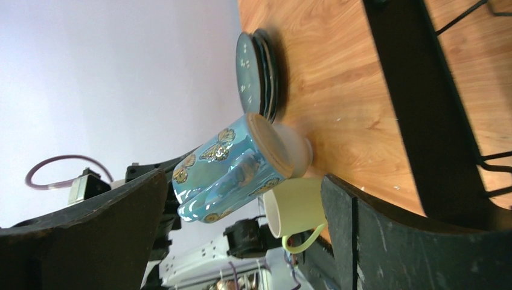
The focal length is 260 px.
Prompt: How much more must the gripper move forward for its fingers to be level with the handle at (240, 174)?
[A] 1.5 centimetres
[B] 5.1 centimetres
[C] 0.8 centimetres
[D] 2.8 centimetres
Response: B

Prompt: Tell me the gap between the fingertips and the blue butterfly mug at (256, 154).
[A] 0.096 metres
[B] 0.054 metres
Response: A

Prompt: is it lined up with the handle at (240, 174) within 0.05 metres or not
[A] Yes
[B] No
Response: B

